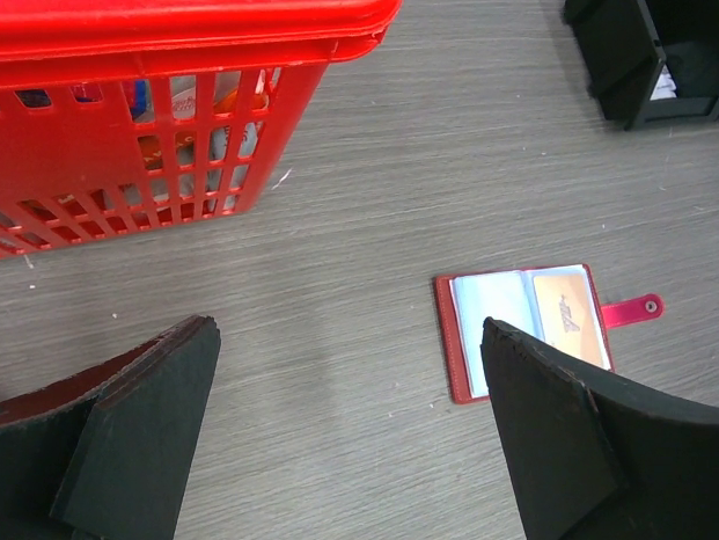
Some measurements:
[request] Estimate how far from the lens the surface at [20, 388] is.
[reply] 28 centimetres
[request] Estimate the camera's range to the surface at [673, 365].
[reply] 42 centimetres
[request] At what distance from the camera does the surface at [573, 66] appear?
[reply] 48 centimetres
